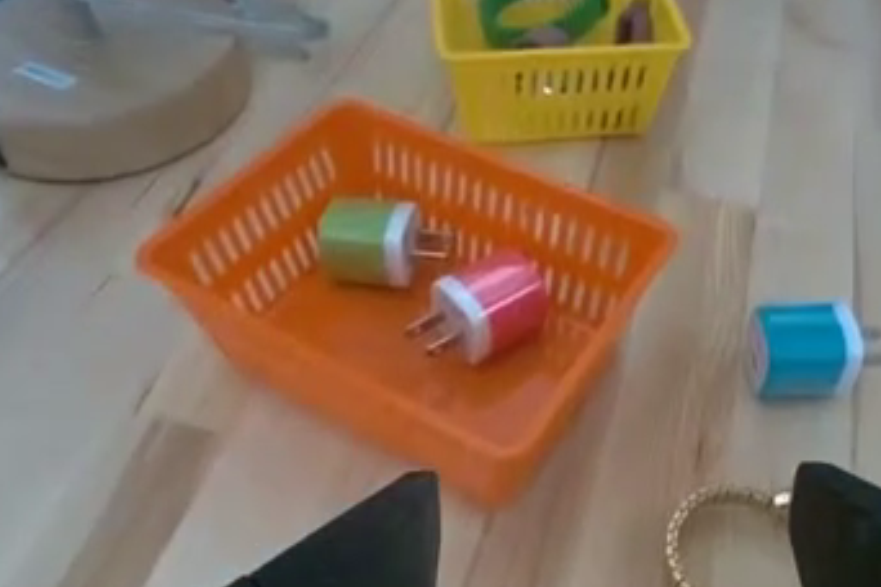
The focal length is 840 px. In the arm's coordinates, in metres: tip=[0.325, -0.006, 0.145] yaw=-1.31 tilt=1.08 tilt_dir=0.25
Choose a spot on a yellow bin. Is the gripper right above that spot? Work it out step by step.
Yellow bin: at (580, 91)
Spot straight below the gripper: below the picture
Error right in the picture ≈ 0.006 m
Error up in the picture ≈ 0.293 m
Picture right, in the arm's axes = (cos(yaw), sin(yaw)) = (cos(-1.31), sin(-1.31)) = (0.258, -0.966)
Picture up, in the arm's axes = (-sin(yaw), cos(yaw)) = (0.966, 0.258)
Move = error right · picture right + error up · picture up = 0.006 · (0.258, -0.966) + 0.293 · (0.966, 0.258) = (0.285, 0.070) m
Goal = tip + move = (0.325, -0.006) + (0.285, 0.070) = (0.610, 0.064) m
Length of the move = √(0.285² + 0.070²) = 0.293 m
Lined up (within 0.02 m)? 0.293 ≥ 0.02, so no
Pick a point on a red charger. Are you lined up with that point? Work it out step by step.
Red charger: at (488, 299)
Spot straight below the gripper: below the picture
Error right in the picture ≈ -0.031 m
Error up in the picture ≈ 0.160 m
Picture right, in the arm's axes = (cos(yaw), sin(yaw)) = (cos(-1.31), sin(-1.31)) = (0.258, -0.966)
Picture up, in the arm's axes = (-sin(yaw), cos(yaw)) = (0.966, 0.258)
Move = error right · picture right + error up · picture up = -0.031 · (0.258, -0.966) + 0.160 · (0.966, 0.258) = (0.147, 0.071) m
Goal = tip + move = (0.325, -0.006) + (0.147, 0.071) = (0.472, 0.065) m
Length of the move = √(0.147² + 0.071²) = 0.163 m
Lined up (within 0.02 m)? 0.163 ≥ 0.02, so no
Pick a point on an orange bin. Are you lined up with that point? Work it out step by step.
Orange bin: at (397, 163)
Spot straight below the gripper: below the picture
Error right in the picture ≈ -0.069 m
Error up in the picture ≈ 0.225 m
Picture right, in the arm's axes = (cos(yaw), sin(yaw)) = (cos(-1.31), sin(-1.31)) = (0.258, -0.966)
Picture up, in the arm's axes = (-sin(yaw), cos(yaw)) = (0.966, 0.258)
Move = error right · picture right + error up · picture up = -0.069 · (0.258, -0.966) + 0.225 · (0.966, 0.258) = (0.200, 0.125) m
Goal = tip + move = (0.325, -0.006) + (0.200, 0.125) = (0.525, 0.119) m
Length of the move = √(0.200² + 0.125²) = 0.236 m
Lined up (within 0.02 m)? 0.236 ≥ 0.02, so no
